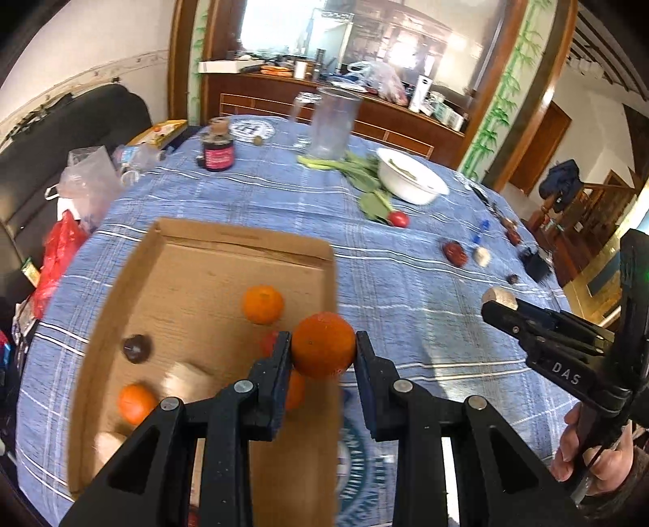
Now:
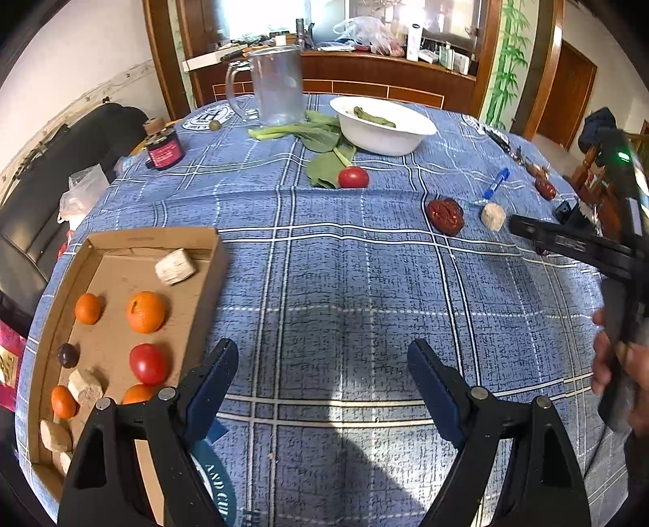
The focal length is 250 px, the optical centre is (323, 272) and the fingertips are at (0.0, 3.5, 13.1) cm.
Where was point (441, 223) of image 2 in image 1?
[454, 258]
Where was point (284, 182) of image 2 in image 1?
[347, 212]
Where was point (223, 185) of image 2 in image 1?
[297, 203]
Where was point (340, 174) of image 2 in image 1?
[390, 214]
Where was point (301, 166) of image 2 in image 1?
[354, 201]
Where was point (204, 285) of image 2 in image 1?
[324, 286]
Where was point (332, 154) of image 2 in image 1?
[373, 195]
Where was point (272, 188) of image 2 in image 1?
[341, 216]
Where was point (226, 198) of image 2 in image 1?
[303, 216]
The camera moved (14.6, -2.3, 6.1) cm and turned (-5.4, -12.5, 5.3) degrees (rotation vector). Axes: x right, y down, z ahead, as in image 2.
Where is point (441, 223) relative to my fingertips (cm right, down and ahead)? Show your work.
Same point in image 1: (454, 258)
Lens distortion: too large to triangulate
Depth ≈ 22.5 cm
Right of the camera ≈ 11.7 cm
Down from the camera ≈ -5.0 cm
Offset = (right, down, depth) - fingertips = (11.7, -5.0, 22.5) - (0.0, 3.5, 13.1) = (11.7, -8.5, 9.4) cm
Between the fingers? no
